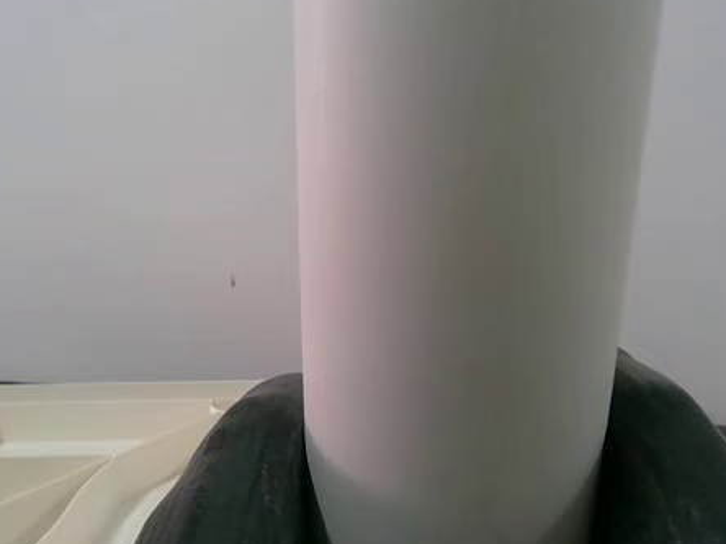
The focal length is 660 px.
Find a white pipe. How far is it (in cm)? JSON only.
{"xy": [475, 71], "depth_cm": 5.5}
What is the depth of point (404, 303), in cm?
6.0
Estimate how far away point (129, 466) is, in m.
0.424
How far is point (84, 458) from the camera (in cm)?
45.2
